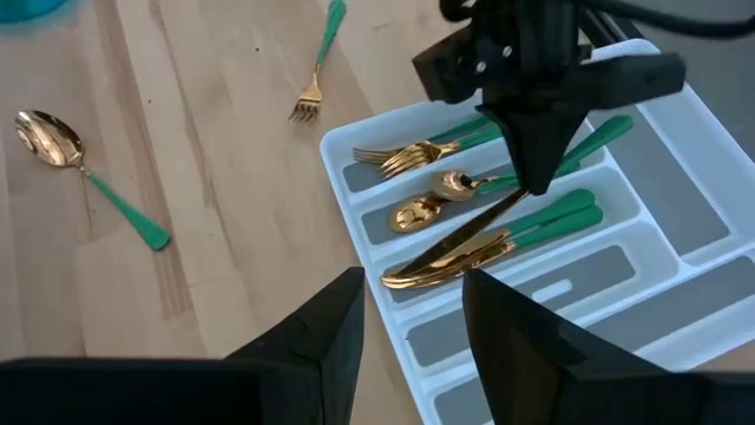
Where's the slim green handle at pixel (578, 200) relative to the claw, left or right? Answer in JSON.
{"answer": "right"}
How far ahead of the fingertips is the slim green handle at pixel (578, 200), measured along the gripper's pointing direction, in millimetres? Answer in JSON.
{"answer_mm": 266}
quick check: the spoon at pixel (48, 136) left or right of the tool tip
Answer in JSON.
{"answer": "left"}
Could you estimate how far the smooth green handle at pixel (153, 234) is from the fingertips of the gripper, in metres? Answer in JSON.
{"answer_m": 0.342}
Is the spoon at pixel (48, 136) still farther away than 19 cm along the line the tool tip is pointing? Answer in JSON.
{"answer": true}
